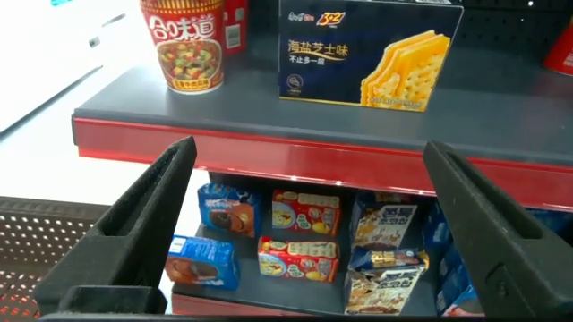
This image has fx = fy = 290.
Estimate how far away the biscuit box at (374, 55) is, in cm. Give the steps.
Physical size ≈ 15.0 cm
Edge pixels: (279, 55), (445, 55)
Size in the image = 445 - 279 = 166 px
Distance = focal length · physical size / size in the image = 290 · 15.0 / 166 = 26.2 cm
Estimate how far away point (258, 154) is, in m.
0.271
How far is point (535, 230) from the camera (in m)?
0.080
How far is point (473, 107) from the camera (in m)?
0.304
